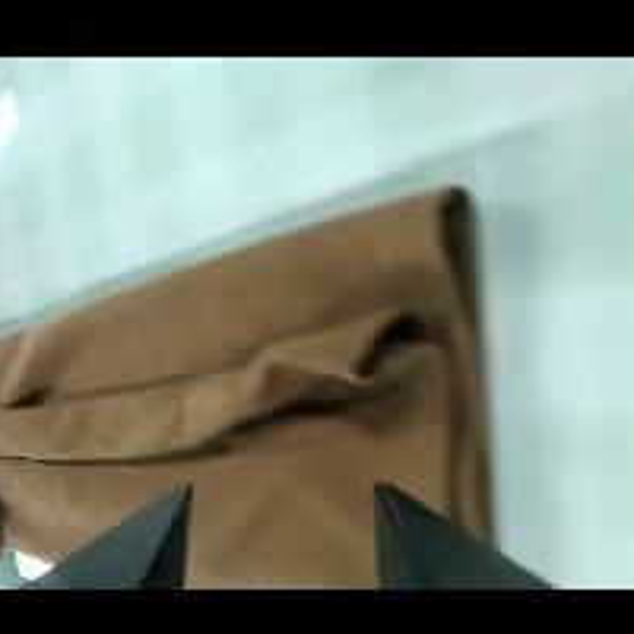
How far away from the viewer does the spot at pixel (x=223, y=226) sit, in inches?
About 13 inches from the camera.
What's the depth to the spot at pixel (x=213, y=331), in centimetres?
I'd estimate 33 centimetres.
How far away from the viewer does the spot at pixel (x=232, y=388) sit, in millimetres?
About 320 millimetres from the camera.
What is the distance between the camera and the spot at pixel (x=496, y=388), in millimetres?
Somewhere near 244 millimetres.
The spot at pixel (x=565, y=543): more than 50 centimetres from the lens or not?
nope
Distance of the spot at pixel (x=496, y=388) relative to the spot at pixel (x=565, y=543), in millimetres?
About 54 millimetres, straight-line.
